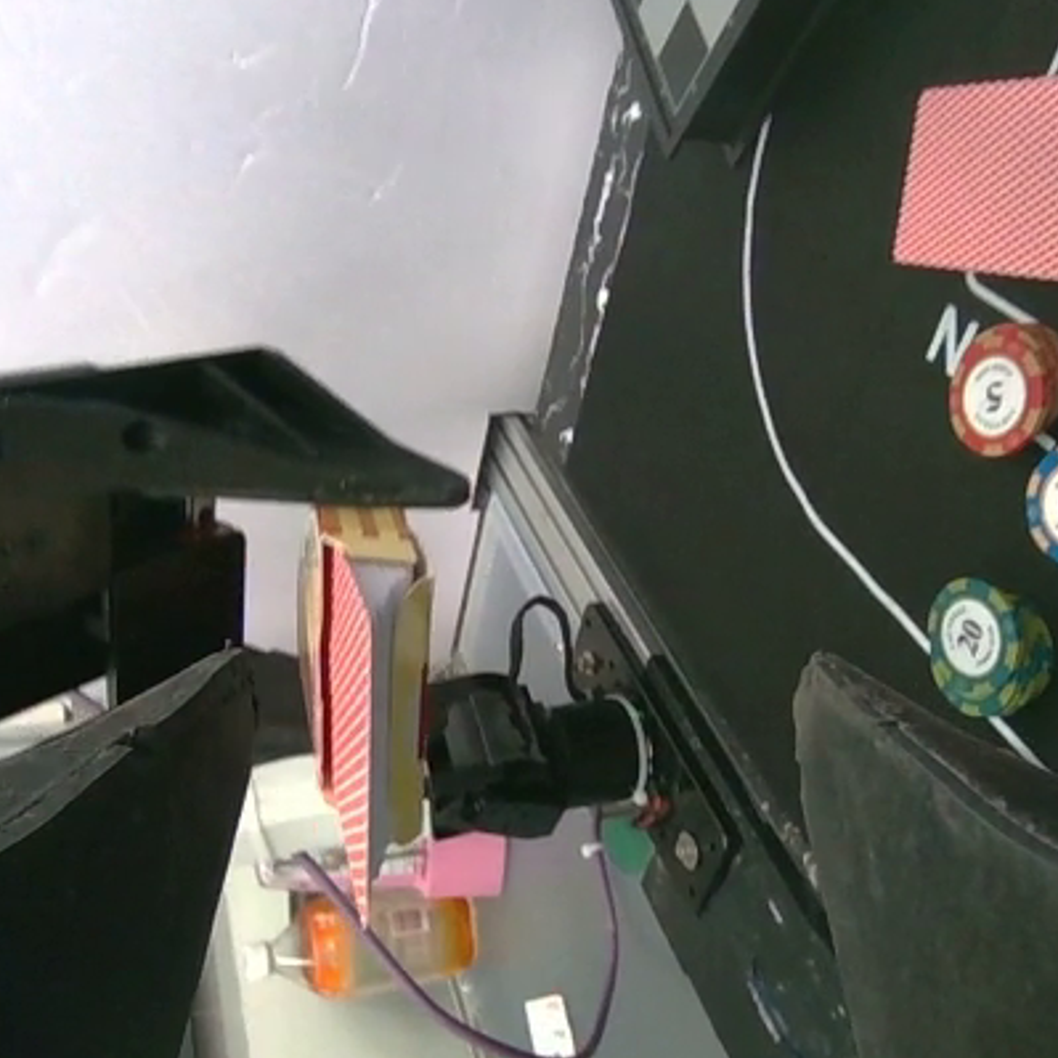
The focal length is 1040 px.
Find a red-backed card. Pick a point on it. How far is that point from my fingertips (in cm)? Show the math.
Where the fingertips would meet: at (521, 674), depth ≈ 14.9 cm
Red-backed card: at (1003, 160), depth ≈ 35.6 cm
Forward = object depth - fingertip depth = 35.6 - 14.9 = 20.7 cm
Right of the fingertips ≈ 16.5 cm
Down from the fingertips ≈ -14.9 cm
Total distance = √(forward² + right² + down²) = √(20.7² + 16.5² + (-14.9)²) = 30.4 cm
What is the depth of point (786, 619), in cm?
49.4
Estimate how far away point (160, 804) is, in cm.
11.0
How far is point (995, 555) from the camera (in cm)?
37.4
